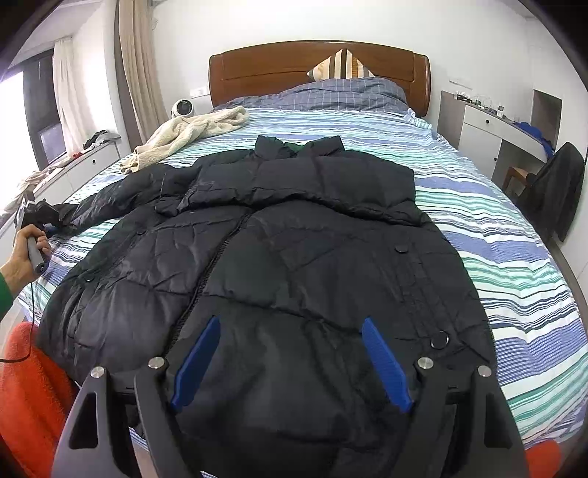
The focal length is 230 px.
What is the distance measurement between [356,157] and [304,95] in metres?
1.191

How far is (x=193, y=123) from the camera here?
0.721 meters

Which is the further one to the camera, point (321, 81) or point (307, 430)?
point (321, 81)

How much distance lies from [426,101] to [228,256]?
1963mm

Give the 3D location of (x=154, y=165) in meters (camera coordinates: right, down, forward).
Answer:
(-0.322, -0.212, 0.436)

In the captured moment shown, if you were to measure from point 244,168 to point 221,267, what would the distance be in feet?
0.708

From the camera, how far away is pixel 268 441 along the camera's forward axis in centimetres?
10.2

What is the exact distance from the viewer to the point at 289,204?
0.923 ft

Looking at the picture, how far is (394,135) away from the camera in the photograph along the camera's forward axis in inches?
29.08

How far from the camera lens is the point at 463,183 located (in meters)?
0.404

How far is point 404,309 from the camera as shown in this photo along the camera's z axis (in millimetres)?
159

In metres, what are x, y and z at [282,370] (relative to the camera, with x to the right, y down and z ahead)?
(-0.005, 0.070, 0.124)

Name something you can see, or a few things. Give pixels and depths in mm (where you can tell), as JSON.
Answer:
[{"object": "wooden headboard", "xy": [279, 70], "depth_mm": 1317}, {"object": "black quilted puffer jacket", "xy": [294, 235], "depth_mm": 230}, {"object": "cream fleece garment", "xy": [191, 132], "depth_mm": 696}, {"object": "striped bedsheet", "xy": [496, 228]}]

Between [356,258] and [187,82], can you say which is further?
[187,82]

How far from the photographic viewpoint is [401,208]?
29.1 centimetres

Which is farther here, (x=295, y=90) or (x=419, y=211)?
(x=295, y=90)

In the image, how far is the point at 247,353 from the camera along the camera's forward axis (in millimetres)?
132

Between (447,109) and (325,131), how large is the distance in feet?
4.743
